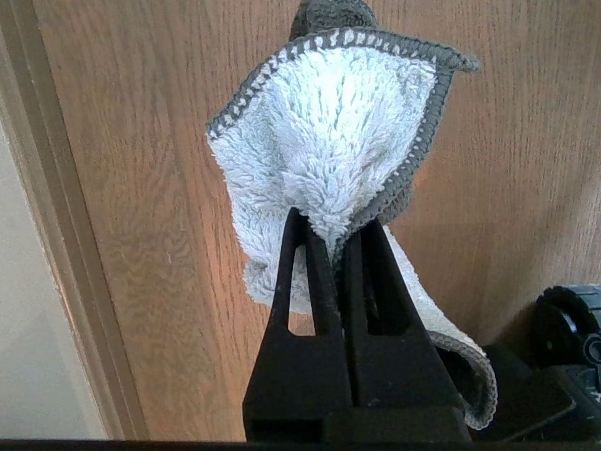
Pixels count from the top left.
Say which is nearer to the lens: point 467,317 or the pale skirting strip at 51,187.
the pale skirting strip at 51,187

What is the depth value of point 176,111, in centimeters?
around 44.9 cm

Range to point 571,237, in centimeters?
around 52.1 cm

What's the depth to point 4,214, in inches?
around 14.6 in

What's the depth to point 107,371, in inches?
around 21.0 in

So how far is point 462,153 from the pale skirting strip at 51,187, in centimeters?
around 45.3 cm

